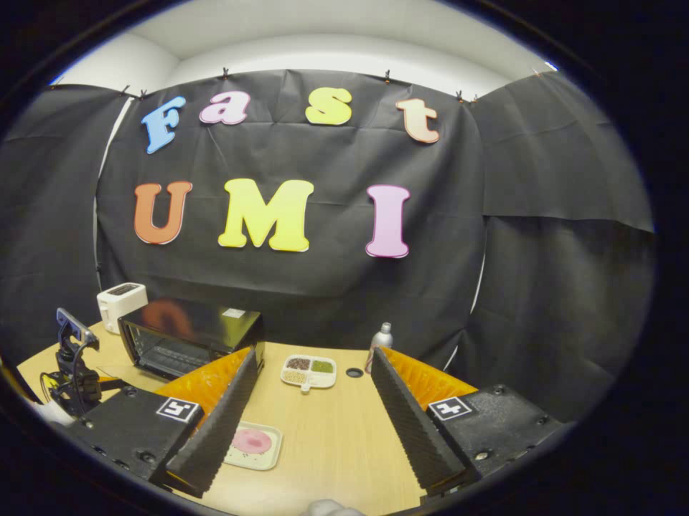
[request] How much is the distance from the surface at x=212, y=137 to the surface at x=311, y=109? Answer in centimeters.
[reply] Straight line: 45.4 cm.
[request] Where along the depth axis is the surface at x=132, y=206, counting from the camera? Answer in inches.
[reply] The surface at x=132, y=206 sits about 27.2 in away.
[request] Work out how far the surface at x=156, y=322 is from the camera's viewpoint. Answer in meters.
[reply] Approximately 0.392 m.
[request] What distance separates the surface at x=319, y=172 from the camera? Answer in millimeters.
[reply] Roughly 812 mm from the viewpoint.
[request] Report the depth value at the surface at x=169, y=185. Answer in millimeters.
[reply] Approximately 712 mm.
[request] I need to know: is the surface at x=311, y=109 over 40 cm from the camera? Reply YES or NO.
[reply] YES
